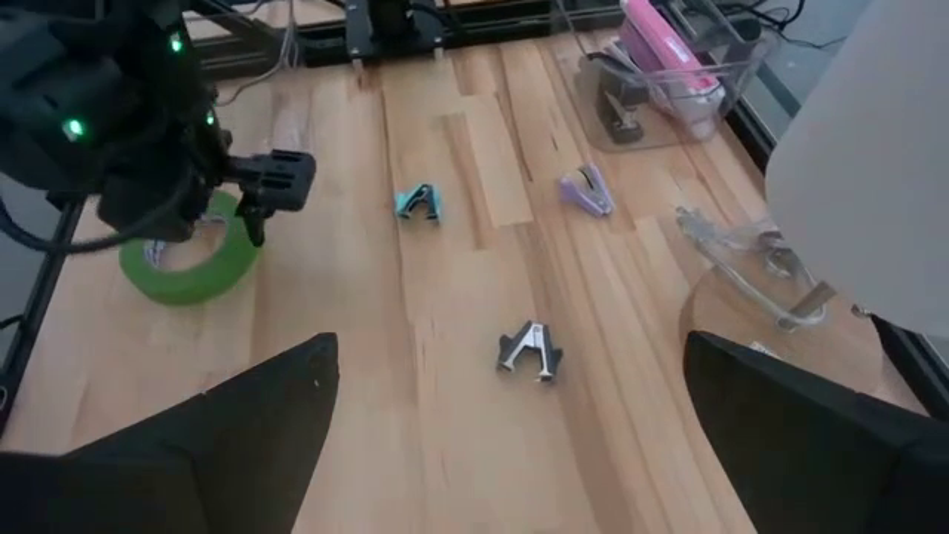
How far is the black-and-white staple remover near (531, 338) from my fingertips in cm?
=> ~29.4cm
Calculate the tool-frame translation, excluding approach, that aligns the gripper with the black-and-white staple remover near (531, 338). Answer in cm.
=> right 3.9cm, then down 13.8cm
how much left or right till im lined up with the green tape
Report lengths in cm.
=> left 27.6cm
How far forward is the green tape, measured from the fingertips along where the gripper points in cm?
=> ~29.8cm
